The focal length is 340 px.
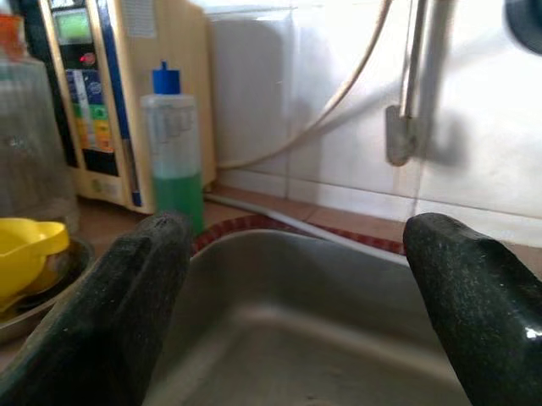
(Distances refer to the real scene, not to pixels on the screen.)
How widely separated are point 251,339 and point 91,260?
24.5 centimetres

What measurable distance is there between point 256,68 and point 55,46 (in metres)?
0.252

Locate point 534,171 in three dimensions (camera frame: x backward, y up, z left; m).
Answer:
(-0.379, 0.031, -0.299)

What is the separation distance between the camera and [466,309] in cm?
7.1

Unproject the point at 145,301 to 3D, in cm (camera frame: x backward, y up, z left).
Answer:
(-6.8, -2.1, 2.5)

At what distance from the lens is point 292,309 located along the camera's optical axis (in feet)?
1.571

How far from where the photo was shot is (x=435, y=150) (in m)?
0.417

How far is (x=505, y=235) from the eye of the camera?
16.22 inches

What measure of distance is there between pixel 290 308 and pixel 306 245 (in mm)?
103

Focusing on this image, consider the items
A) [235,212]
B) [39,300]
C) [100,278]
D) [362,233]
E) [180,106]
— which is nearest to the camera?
[100,278]

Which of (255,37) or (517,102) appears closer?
(517,102)

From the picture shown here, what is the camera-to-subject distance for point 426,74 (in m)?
0.390

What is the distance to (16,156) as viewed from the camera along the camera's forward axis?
368mm

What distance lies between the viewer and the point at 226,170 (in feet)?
1.858

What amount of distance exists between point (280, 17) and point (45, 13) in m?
0.284

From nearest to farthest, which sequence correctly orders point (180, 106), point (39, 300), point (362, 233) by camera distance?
point (39, 300) < point (180, 106) < point (362, 233)

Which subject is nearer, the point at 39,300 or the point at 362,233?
the point at 39,300

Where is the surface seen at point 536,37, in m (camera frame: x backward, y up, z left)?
(-0.331, 0.158, -0.261)

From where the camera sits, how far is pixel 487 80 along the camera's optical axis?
371 mm

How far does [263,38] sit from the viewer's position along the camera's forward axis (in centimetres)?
47.0

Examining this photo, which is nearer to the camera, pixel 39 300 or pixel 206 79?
pixel 39 300

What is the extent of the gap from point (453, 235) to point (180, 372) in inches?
15.76

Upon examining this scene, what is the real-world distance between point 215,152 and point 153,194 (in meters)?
0.172
